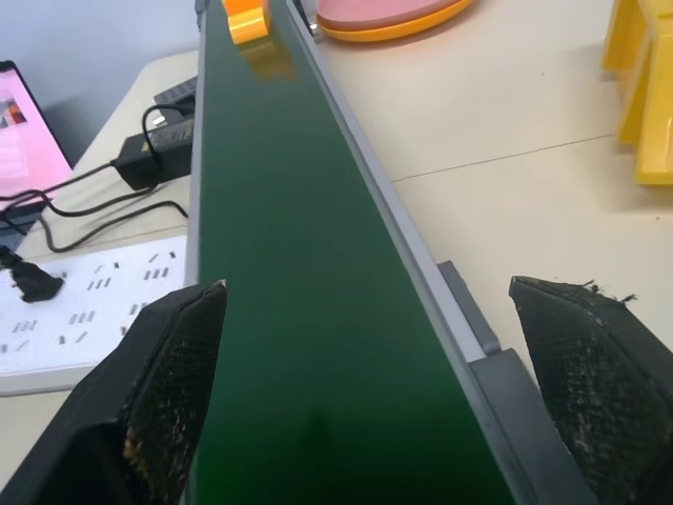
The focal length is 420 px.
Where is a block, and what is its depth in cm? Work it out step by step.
Position in the image: (248, 18)
Edge pixels: (228, 22), (268, 19)
Span in the image = sqrt((268 - 228)^2 + (22 - 19)^2) = 40 px
True span ≈ 3.8 cm
Distance from the camera = focal length * true span / span in the image = 420 * 3.8 / 40 = 39.9 cm
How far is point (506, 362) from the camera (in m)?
0.12
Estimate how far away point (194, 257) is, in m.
0.19
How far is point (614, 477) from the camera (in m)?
0.07
